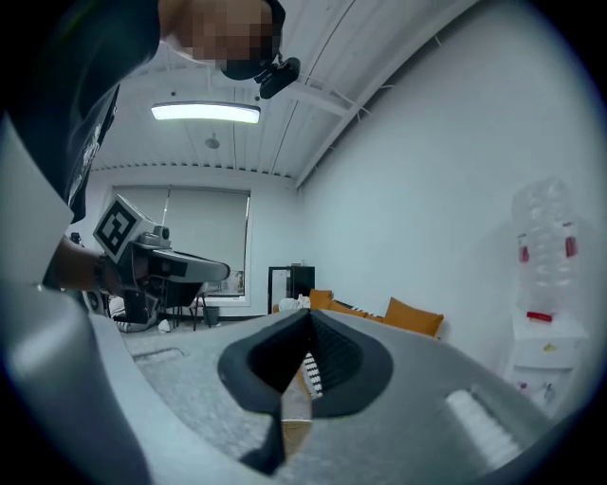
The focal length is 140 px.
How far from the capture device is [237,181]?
285.8 centimetres

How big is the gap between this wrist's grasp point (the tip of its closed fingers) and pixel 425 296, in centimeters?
112.9

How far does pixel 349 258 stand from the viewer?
63.60 inches

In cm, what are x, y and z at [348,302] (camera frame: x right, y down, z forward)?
(47.9, 76.8, 154.1)

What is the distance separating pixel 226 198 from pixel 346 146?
269.7 cm

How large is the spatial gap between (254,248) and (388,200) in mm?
2594

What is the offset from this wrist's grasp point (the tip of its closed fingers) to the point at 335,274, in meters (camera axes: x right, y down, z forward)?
(0.379, 0.446, 1.741)

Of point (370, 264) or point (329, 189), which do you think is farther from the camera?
point (329, 189)

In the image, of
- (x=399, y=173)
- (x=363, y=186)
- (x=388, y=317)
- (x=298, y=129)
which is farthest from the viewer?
(x=298, y=129)

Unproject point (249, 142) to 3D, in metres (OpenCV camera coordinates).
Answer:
(-0.985, -1.621, 2.086)

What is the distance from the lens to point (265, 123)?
5.656ft

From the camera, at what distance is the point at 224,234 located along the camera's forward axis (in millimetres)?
2837

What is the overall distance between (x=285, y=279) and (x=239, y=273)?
1.30m

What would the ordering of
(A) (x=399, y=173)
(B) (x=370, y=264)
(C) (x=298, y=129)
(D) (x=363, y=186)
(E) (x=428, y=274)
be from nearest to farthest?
(E) (x=428, y=274) → (A) (x=399, y=173) → (B) (x=370, y=264) → (D) (x=363, y=186) → (C) (x=298, y=129)

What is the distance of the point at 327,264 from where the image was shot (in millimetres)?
2038

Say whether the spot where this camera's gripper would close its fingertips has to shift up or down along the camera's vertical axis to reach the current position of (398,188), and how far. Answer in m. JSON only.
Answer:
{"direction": "up", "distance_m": 0.469}

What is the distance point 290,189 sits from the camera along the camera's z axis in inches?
133.04

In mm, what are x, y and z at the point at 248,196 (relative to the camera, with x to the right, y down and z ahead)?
(-1394, -951, 3140)

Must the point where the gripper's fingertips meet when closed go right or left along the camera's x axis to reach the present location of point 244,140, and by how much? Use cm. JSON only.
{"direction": "left", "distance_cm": 105.7}

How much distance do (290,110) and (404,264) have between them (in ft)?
7.29

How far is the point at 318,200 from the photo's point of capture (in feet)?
8.12

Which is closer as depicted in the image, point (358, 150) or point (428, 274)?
point (428, 274)

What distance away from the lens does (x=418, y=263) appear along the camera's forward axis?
2.849ft

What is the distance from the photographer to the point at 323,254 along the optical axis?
7.115 feet

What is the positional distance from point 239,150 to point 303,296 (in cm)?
283.7

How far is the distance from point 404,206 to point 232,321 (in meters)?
3.34

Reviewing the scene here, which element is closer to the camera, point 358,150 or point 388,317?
point 388,317
